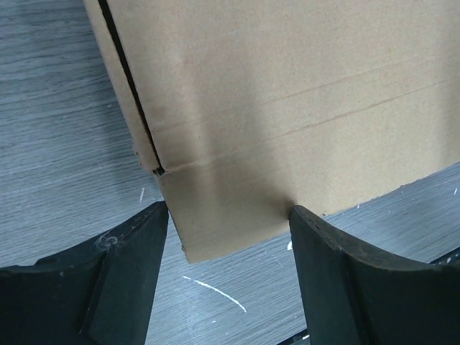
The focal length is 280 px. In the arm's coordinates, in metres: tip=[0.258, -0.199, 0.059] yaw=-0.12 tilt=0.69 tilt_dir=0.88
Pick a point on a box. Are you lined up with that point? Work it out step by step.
Box: at (264, 107)
Going straight down, the gripper lands at: (226, 205)
Offset right in the image ≈ 0.012 m
Offset up in the image ≈ 0.052 m
Image right, in the arm's axes = (cos(yaw), sin(yaw)) = (cos(-0.12), sin(-0.12)) = (0.993, -0.120)
Image up, in the arm's axes = (-sin(yaw), cos(yaw)) = (0.120, 0.993)
Move = offset right × image right + offset up × image up = 0.012 × (0.993, -0.120) + 0.052 × (0.120, 0.993) = (0.018, 0.050) m
Goal = tip + move = (0.258, -0.199) + (0.018, 0.050) = (0.276, -0.149) m
Length of the move = √(0.018² + 0.050²) = 0.053 m
Lined up (within 0.02 m)? 0.053 ≥ 0.02, so no
